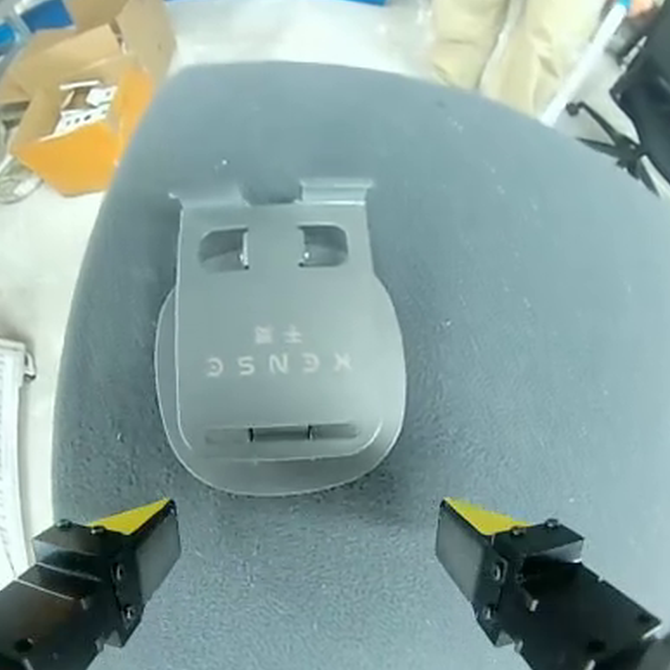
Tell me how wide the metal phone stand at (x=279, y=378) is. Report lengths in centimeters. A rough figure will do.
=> 9 cm
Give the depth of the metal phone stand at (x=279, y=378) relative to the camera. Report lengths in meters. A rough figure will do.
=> 0.10 m
